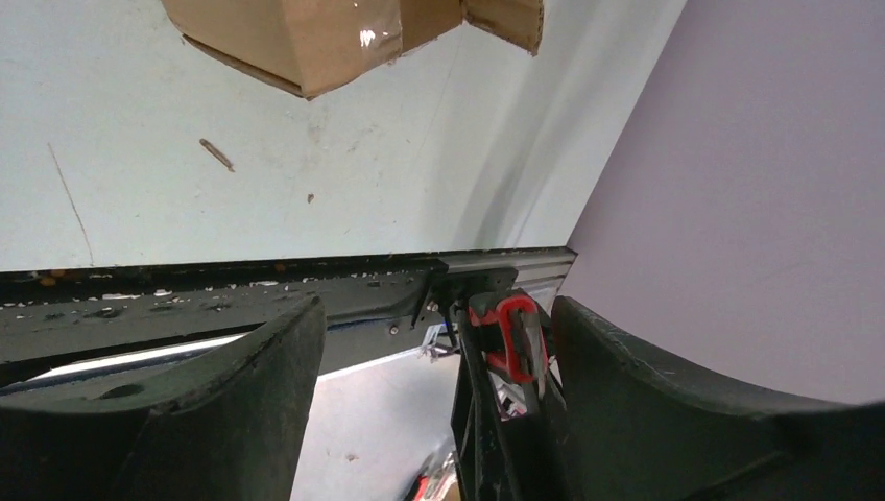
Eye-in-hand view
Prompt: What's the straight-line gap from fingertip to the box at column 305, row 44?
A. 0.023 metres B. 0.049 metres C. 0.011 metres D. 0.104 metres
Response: D. 0.104 metres

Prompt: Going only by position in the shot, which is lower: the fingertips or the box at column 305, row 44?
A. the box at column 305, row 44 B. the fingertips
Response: B. the fingertips

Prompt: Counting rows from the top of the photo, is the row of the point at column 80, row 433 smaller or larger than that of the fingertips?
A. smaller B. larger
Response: B. larger

